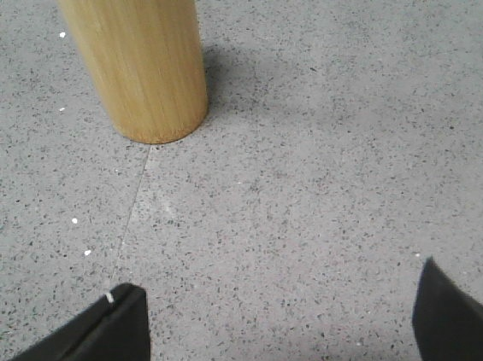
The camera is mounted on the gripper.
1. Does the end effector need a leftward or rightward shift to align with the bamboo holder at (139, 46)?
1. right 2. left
2
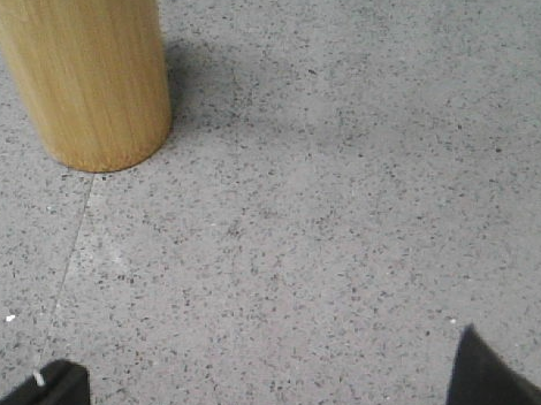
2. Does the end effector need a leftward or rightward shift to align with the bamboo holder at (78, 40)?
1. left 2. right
1
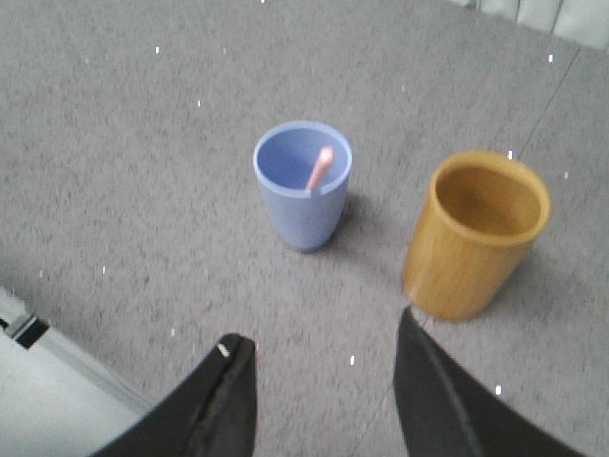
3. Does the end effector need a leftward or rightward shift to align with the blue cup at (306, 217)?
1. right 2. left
2
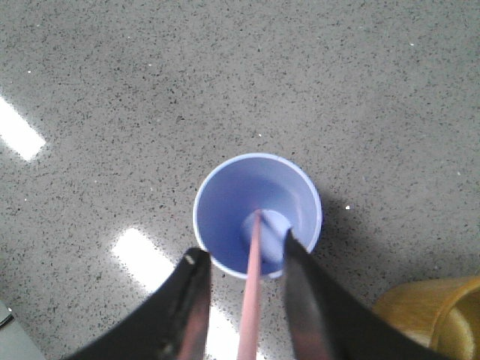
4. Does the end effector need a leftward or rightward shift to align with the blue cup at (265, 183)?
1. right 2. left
1
